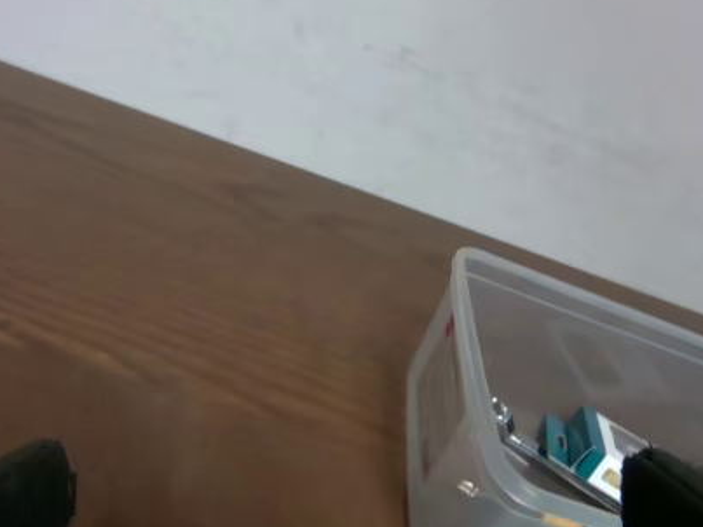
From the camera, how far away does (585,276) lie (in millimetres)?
667

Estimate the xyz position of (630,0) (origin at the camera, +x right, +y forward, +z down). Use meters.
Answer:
(0.253, 0.514, -0.237)

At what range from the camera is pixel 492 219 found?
635 millimetres

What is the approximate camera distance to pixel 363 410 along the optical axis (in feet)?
1.15

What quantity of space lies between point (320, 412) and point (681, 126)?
19.04 inches

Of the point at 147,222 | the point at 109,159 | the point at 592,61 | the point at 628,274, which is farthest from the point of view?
the point at 628,274

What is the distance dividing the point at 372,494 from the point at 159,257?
219 mm

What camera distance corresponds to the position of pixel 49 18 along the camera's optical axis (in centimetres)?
53.6

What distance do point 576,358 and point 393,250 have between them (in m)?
0.22

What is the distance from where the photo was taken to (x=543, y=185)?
2.005 feet

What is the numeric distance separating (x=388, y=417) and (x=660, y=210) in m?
0.45

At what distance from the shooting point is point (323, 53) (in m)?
0.54

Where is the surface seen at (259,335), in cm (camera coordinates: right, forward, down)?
(-6.1, 37.2, 4.8)

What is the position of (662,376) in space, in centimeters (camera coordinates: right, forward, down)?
(20.9, 37.7, 7.6)

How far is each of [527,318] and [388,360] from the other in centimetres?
10.2

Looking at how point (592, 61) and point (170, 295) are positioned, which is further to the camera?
point (592, 61)

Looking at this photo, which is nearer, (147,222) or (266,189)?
(147,222)

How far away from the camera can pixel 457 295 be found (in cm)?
30.2

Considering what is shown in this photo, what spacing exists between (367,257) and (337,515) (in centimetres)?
26.5

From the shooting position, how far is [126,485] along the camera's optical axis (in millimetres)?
255

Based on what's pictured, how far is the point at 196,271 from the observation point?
0.40m

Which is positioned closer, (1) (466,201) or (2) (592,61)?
(2) (592,61)

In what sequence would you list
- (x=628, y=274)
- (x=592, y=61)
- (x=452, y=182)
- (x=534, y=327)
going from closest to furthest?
(x=534, y=327) → (x=592, y=61) → (x=452, y=182) → (x=628, y=274)
